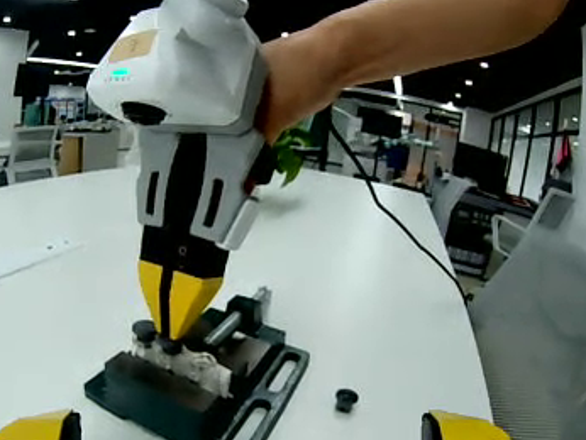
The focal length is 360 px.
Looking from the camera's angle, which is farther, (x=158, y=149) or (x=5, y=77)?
(x=5, y=77)

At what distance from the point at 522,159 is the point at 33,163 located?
22.131ft

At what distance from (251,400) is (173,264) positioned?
0.120 metres

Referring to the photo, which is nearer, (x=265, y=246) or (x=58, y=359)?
(x=58, y=359)

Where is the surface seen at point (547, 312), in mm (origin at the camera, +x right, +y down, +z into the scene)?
(296, 91, 324)

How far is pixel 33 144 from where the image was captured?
2.471m

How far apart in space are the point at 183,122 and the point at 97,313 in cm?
25.6

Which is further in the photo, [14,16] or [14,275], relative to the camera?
[14,16]

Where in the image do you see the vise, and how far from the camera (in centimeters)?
(249, 417), 22.9 centimeters

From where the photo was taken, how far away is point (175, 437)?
184mm

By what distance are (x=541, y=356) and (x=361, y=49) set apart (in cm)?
33.4

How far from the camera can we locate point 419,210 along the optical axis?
127.8cm

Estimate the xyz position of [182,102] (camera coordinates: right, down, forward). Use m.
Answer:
(-0.046, -0.052, 0.143)

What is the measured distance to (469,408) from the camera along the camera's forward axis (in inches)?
10.51

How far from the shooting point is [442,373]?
0.321 metres

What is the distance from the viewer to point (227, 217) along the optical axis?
18.3cm

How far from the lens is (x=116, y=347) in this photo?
0.275 metres

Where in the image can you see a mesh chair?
(571,381)

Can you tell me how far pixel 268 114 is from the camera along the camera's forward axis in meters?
0.191
